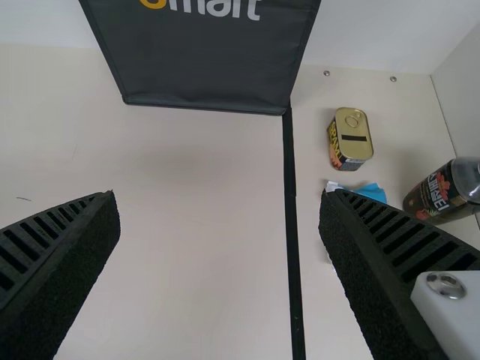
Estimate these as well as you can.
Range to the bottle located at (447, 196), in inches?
The range from the camera to the bottle located at (447, 196) is 15.2 in.
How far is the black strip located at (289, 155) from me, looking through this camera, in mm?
In this image, the depth of the black strip located at (289, 155) is roughly 504 mm.
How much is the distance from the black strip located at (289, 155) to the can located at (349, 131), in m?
From the black strip located at (289, 155) to the can located at (349, 131) it is 0.105 m.
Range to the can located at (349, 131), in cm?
The can located at (349, 131) is at a depth of 48.1 cm.
